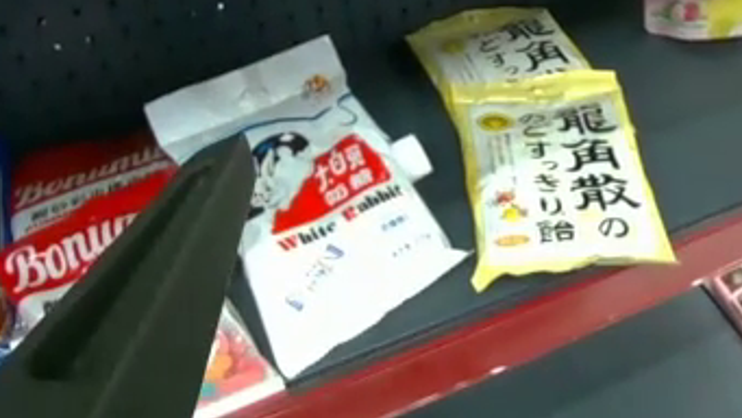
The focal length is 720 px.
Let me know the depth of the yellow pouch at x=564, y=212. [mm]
The yellow pouch at x=564, y=212 is at a depth of 473 mm.

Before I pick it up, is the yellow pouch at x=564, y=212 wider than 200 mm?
No

